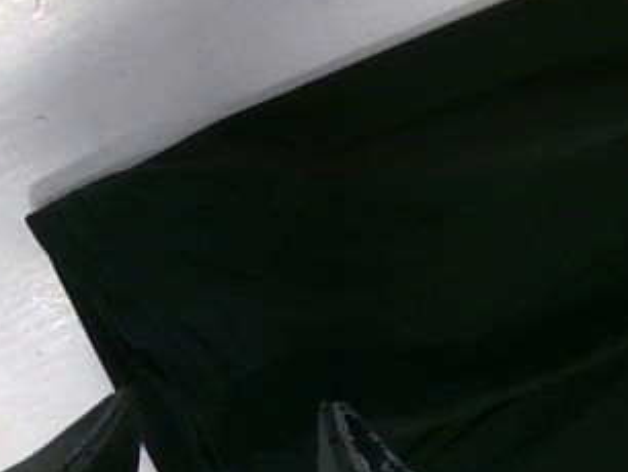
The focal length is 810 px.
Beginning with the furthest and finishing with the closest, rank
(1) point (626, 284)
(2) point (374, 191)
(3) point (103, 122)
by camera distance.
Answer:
(1) point (626, 284) → (2) point (374, 191) → (3) point (103, 122)

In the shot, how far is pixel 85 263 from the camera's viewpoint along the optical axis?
0.212 metres

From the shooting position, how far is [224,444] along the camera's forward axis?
24.6cm

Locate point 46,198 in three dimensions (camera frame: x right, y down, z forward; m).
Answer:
(-0.071, -0.010, 0.212)

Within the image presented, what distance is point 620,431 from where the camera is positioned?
278 mm

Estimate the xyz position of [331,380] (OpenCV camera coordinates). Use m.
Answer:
(0.005, 0.045, 0.247)

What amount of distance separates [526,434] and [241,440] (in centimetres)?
9.8

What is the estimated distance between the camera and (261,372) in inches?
9.49

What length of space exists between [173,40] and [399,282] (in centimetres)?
9.4

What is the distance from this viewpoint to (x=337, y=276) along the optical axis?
236 mm

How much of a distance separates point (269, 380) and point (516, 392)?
8.0 centimetres

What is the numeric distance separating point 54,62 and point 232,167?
52 mm

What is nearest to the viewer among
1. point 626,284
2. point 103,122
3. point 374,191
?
point 103,122

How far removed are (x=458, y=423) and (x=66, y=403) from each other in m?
0.126

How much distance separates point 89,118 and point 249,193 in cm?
4.6

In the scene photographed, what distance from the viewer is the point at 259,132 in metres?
0.216

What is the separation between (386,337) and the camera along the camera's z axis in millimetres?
246

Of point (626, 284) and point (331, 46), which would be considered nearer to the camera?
point (331, 46)

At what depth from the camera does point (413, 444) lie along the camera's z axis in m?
0.264

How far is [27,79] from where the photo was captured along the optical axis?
200 mm

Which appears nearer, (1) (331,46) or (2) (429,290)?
(1) (331,46)

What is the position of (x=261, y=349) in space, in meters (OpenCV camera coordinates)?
(-0.016, 0.034, 0.238)

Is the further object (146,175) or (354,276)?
(354,276)
